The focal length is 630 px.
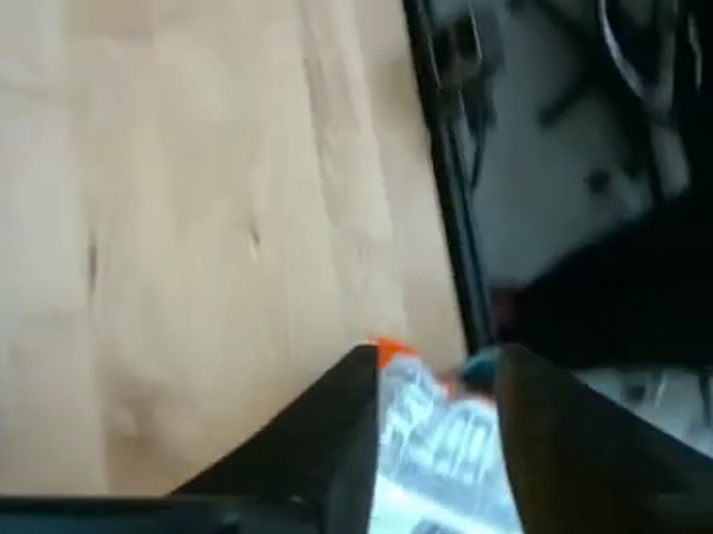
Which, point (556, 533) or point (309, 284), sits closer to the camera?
point (556, 533)

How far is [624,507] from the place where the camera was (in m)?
0.060

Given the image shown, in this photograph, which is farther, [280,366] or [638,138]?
[638,138]

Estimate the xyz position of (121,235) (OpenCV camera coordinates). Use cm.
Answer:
(-12.0, -1.6, 32.4)

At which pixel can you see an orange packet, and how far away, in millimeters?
(418, 484), 287 millimeters

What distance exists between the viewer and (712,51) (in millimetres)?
1760

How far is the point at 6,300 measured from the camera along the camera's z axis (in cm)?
29.1

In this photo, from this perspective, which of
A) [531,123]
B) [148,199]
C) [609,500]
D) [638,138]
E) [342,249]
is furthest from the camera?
[638,138]

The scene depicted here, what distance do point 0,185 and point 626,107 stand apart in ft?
6.832

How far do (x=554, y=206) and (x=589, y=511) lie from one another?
1.774m

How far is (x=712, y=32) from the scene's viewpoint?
176.3 centimetres

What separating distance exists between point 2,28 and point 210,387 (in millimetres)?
208

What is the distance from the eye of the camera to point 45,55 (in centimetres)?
32.2

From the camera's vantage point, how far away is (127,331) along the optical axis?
31.6 centimetres

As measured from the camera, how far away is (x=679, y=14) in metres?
1.876

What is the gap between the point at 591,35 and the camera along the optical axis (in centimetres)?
203.4

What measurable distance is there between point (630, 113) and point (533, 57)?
0.433 m

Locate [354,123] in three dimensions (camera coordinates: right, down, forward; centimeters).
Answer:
(-0.1, -9.6, 42.0)
